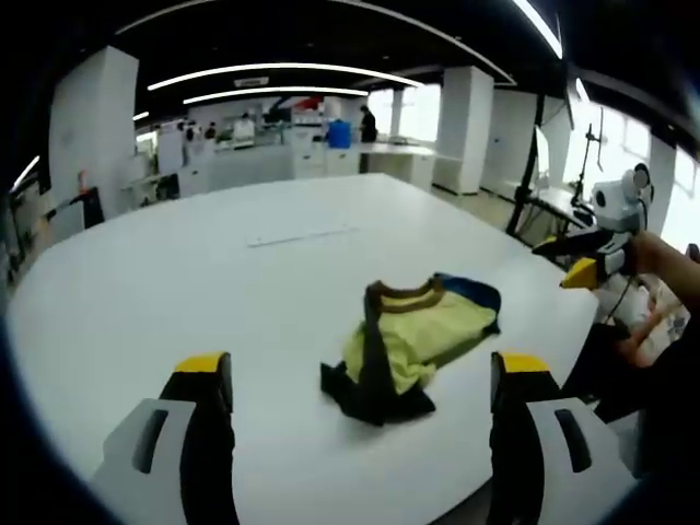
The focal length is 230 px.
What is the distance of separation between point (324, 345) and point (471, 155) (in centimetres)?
446.6

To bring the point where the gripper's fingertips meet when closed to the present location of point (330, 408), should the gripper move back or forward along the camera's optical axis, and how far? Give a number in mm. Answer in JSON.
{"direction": "forward", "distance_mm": 92}

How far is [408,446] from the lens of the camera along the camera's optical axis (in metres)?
0.18

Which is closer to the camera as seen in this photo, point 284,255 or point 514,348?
point 514,348

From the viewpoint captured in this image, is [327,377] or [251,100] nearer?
[327,377]

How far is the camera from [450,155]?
3.87m

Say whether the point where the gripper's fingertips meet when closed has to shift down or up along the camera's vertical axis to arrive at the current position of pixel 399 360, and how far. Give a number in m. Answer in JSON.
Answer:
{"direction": "down", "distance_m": 0.064}

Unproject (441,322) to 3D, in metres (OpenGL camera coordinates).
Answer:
(0.110, -0.086, -0.292)

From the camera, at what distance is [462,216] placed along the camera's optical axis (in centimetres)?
76.4

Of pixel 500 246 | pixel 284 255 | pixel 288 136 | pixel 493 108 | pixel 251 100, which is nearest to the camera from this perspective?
pixel 284 255

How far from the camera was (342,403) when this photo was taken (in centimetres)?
21.3

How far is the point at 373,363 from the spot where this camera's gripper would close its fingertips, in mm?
111

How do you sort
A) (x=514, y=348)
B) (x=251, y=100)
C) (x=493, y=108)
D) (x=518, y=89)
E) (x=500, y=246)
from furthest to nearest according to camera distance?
(x=251, y=100)
(x=493, y=108)
(x=518, y=89)
(x=500, y=246)
(x=514, y=348)

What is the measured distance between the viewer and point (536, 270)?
48.2 cm

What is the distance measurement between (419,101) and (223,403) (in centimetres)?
616.2

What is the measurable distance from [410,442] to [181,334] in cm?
34.6

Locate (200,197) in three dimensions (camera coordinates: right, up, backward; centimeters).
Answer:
(-70.7, 26.9, -83.7)

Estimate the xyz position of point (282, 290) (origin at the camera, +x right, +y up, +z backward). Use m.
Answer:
(-0.131, -0.055, -0.380)

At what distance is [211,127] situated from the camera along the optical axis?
4.50m

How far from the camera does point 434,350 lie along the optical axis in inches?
10.34

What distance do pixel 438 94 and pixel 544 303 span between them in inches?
218.29

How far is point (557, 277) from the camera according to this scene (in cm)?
46.1

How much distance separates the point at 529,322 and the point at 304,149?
2.39m

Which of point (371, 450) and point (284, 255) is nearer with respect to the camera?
point (371, 450)

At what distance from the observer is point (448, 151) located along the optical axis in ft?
12.71

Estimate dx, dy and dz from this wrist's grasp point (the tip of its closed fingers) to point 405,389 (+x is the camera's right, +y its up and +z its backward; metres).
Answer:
(0.051, -0.090, -0.092)

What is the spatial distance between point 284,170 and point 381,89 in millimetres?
6215
